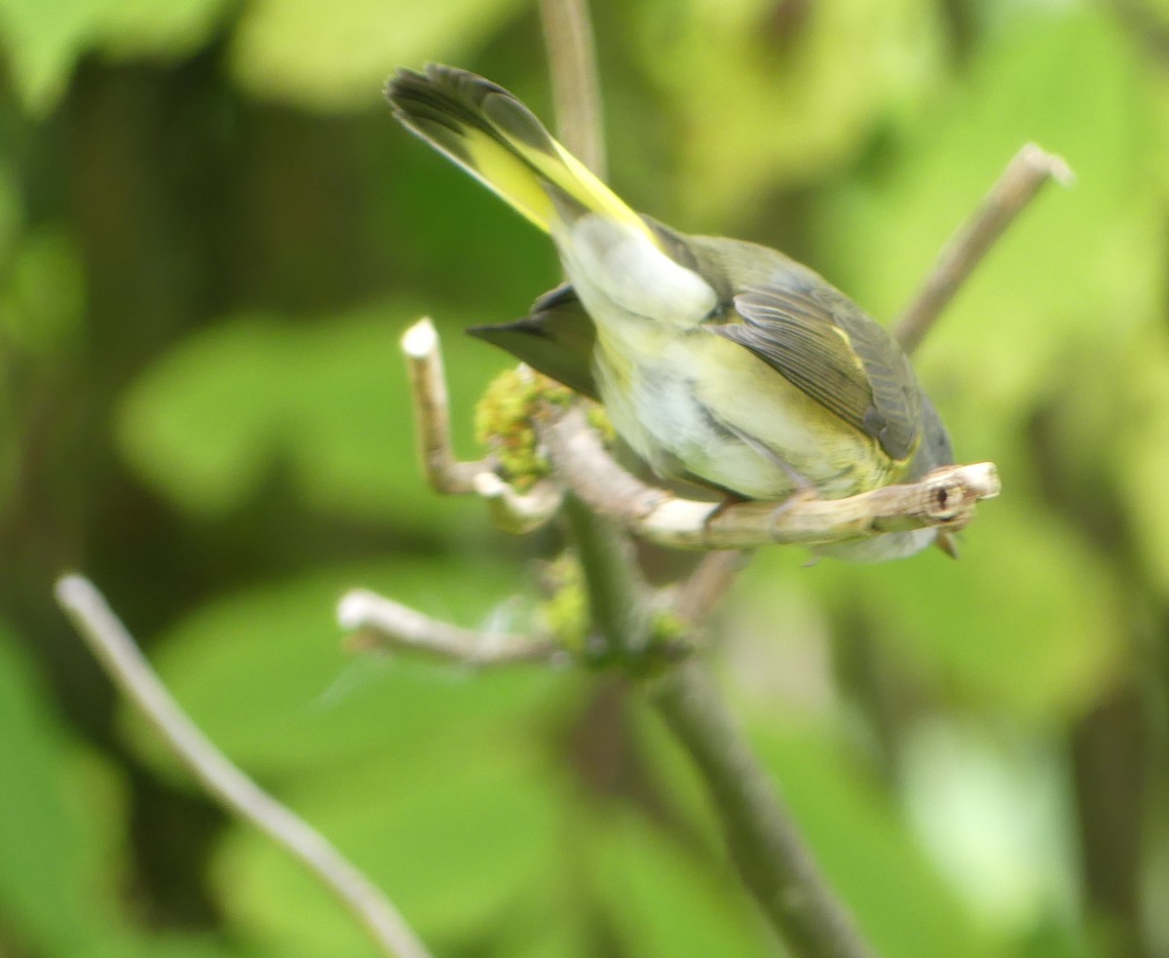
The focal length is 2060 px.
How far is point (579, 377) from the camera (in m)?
0.31
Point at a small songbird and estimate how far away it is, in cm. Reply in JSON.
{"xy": [690, 326], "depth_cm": 30.6}
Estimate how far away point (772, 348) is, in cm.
30.3
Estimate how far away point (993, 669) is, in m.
0.44
